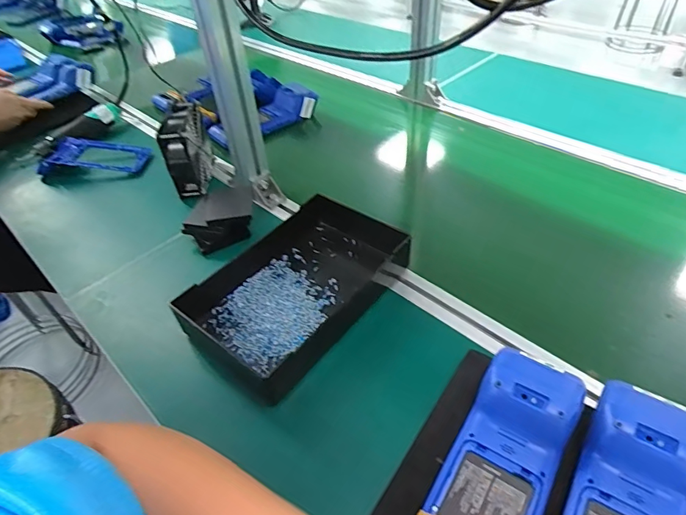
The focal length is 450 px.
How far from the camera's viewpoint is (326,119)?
0.967 m

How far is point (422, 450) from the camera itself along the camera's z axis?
0.415 meters

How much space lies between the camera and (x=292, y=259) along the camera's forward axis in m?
0.609

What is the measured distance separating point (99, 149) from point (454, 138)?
0.741 metres

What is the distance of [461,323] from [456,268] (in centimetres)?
66.8

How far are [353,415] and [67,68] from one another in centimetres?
105.2

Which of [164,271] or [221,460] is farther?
[164,271]

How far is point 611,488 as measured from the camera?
35.8 cm

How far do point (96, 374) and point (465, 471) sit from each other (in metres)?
1.271

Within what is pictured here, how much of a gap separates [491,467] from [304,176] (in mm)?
776

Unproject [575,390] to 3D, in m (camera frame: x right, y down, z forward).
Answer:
(0.205, 0.117, 0.398)

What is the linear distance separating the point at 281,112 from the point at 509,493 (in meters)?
0.763

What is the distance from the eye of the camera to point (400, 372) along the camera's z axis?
1.641 feet

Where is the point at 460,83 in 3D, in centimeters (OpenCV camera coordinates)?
(26.1, -38.6, 100.0)

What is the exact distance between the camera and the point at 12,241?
901 millimetres

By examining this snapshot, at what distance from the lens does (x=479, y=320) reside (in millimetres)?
619

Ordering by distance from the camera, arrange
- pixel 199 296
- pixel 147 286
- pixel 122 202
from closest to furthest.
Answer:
pixel 199 296 → pixel 147 286 → pixel 122 202

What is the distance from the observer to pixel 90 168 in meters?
0.793

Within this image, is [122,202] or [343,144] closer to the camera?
[122,202]

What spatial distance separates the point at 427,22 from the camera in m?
0.850

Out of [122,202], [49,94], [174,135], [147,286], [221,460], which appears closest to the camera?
[221,460]

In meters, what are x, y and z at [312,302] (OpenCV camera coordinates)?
(-0.038, 0.055, 0.551)

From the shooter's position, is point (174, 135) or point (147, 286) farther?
point (174, 135)
